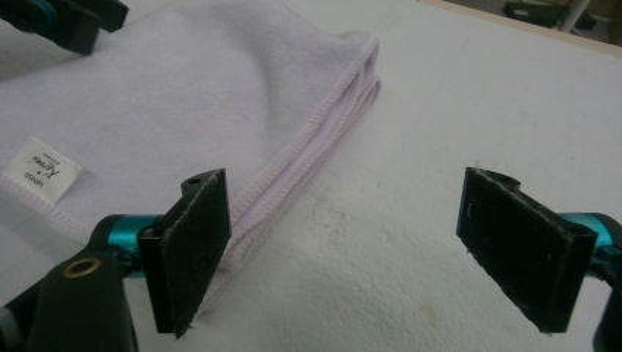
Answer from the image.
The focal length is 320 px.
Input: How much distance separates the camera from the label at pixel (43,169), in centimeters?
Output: Around 13 cm.
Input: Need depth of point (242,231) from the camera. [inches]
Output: Point (242,231) sits about 5 in away.
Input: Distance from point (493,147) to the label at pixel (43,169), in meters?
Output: It's about 0.24 m.
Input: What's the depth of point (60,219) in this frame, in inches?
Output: Its depth is about 5 in.
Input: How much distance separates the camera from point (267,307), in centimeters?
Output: 14 cm or so.
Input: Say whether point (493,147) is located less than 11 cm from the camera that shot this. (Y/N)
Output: N
